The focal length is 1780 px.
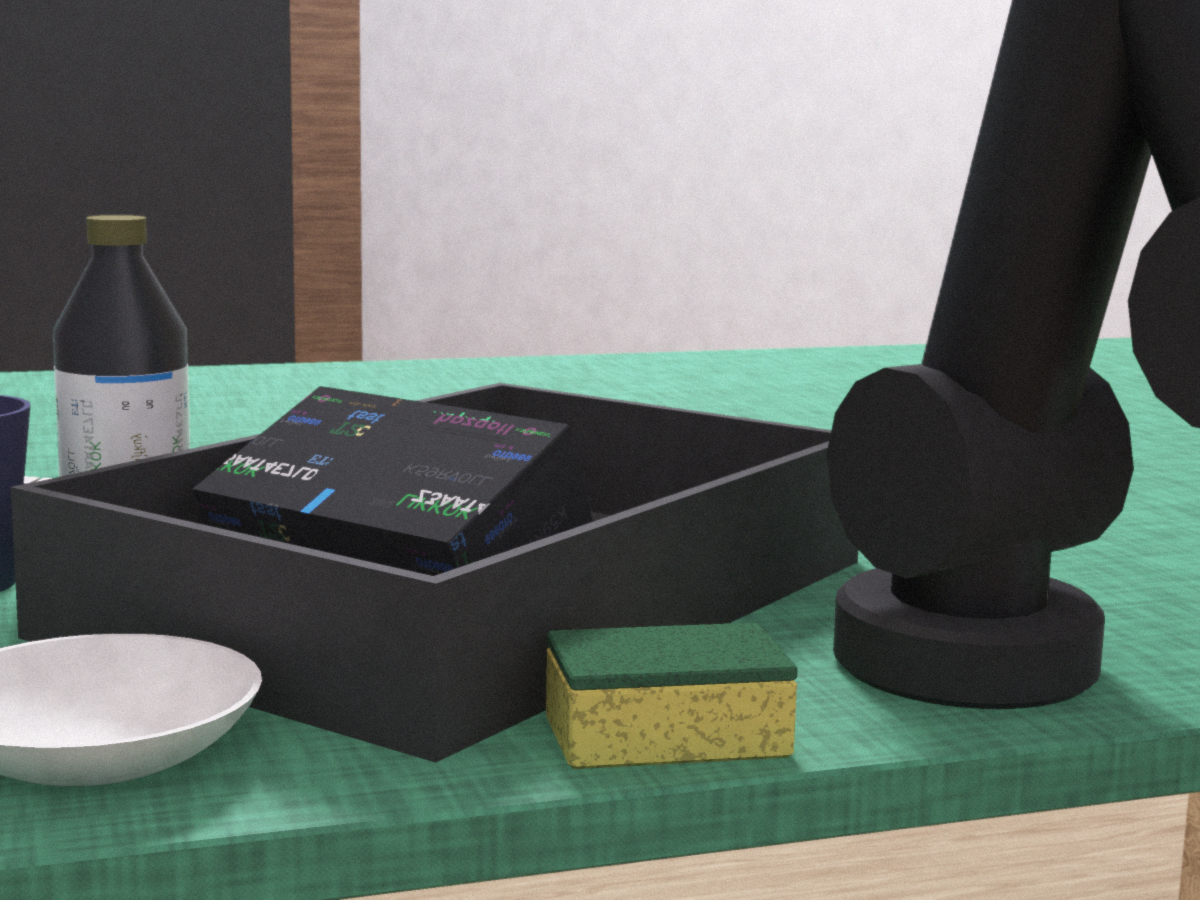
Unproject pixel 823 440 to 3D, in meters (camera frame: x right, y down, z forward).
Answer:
(0.127, -0.005, 1.018)

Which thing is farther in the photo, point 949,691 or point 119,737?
point 949,691

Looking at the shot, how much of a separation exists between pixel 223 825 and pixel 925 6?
3.526 metres

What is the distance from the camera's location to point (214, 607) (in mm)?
778

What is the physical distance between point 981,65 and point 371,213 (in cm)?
180.4

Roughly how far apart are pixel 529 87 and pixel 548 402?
352.5 centimetres

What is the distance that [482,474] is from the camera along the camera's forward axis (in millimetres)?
841

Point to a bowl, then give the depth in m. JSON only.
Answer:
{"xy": [115, 705], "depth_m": 0.756}

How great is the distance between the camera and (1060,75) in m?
0.724

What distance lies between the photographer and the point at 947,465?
0.773 metres

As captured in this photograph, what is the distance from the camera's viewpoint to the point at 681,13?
4245 mm

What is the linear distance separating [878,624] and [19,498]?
15.97 inches

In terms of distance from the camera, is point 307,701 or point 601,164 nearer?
point 307,701

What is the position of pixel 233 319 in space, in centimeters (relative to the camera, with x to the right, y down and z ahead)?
(-50.2, -17.9, 244.3)

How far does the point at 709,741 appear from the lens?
2.366 ft

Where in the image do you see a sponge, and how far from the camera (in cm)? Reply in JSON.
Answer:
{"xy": [669, 695], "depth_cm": 71.4}

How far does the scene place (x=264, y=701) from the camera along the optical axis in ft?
2.526

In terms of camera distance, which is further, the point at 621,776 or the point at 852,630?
the point at 852,630

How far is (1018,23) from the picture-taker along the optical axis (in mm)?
737
